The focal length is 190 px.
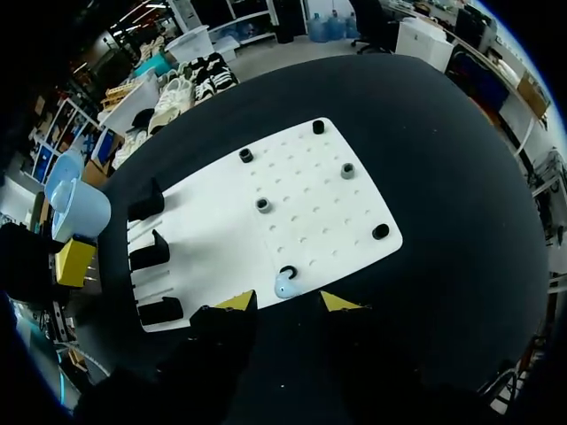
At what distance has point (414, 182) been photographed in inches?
6.18

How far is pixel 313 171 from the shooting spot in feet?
0.548

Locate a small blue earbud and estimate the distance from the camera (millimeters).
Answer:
(285, 285), 113 millimeters

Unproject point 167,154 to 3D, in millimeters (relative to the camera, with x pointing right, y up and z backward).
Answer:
(-182, 103, -229)

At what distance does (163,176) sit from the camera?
0.709 feet

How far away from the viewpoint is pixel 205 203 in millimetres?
177

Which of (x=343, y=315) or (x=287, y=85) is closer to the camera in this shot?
(x=343, y=315)

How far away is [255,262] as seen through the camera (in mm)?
152

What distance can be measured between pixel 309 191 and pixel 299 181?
0.014 metres

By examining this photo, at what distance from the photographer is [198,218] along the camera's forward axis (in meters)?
0.174

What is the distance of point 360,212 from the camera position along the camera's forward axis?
0.149 meters

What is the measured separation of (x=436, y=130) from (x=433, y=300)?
0.697 ft

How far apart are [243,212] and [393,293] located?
0.503ft

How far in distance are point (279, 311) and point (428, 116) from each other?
0.309 meters

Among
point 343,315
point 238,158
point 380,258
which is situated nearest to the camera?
point 343,315

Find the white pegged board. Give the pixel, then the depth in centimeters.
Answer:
(301, 204), 16.0 centimeters

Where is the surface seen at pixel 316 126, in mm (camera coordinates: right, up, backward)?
(29, 97, -170)

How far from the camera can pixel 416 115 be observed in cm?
18.0

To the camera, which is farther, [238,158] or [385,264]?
[238,158]
